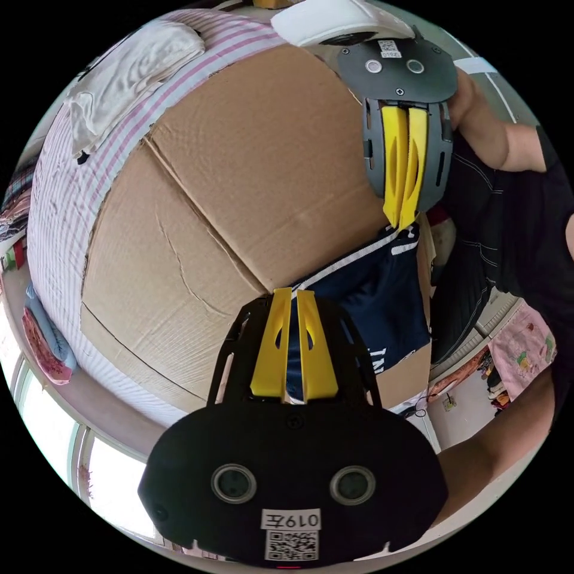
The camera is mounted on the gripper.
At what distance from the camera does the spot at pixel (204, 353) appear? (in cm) 39 cm
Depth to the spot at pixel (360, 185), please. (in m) 0.21 m
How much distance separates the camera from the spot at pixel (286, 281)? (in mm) 286 mm
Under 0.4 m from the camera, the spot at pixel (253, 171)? yep
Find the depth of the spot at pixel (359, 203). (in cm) 22 cm
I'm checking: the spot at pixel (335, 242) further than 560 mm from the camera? nope
